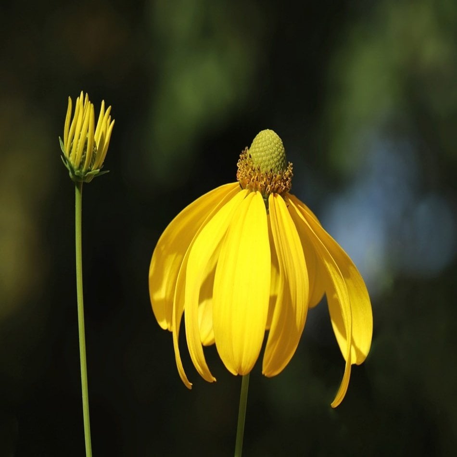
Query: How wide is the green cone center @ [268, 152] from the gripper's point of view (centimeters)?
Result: 0.8 centimeters
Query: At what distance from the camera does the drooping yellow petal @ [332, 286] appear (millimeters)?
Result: 232 millimeters
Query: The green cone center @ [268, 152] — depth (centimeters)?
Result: 22.8 centimeters
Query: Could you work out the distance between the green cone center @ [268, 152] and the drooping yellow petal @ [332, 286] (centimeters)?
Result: 3.6 centimeters
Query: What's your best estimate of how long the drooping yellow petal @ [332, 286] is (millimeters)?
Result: 50 millimeters
